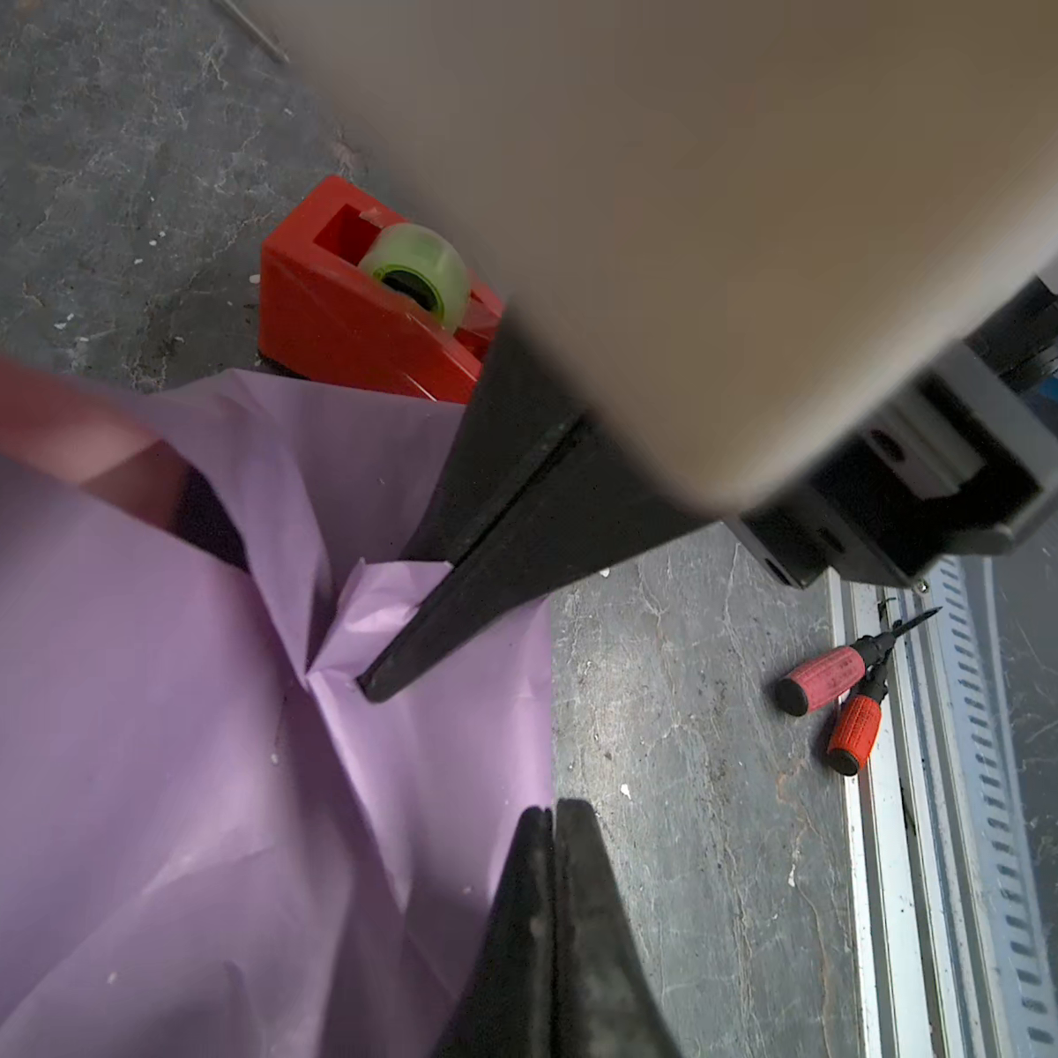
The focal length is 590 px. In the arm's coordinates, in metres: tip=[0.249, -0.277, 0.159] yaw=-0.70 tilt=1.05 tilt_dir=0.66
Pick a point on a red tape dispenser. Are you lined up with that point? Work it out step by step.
Red tape dispenser: at (358, 324)
Going straight down, the gripper lands at: (403, 871)
Gap right in the picture ≈ -0.051 m
Gap up in the picture ≈ 0.186 m
Picture right, in the arm's axes = (cos(yaw), sin(yaw)) = (cos(-0.70), sin(-0.70)) = (0.765, -0.644)
Picture up, in the arm's axes = (-sin(yaw), cos(yaw)) = (0.644, 0.765)
Move = gap right × picture right + gap up × picture up = -0.051 × (0.765, -0.644) + 0.186 × (0.644, 0.765) = (0.081, 0.175) m
Target = tip + move = (0.249, -0.277) + (0.081, 0.175) = (0.330, -0.102) m
Length of the move = √(0.081² + 0.175²) = 0.193 m
Lined up (within 0.02 m)? 0.193 ≥ 0.02, so no
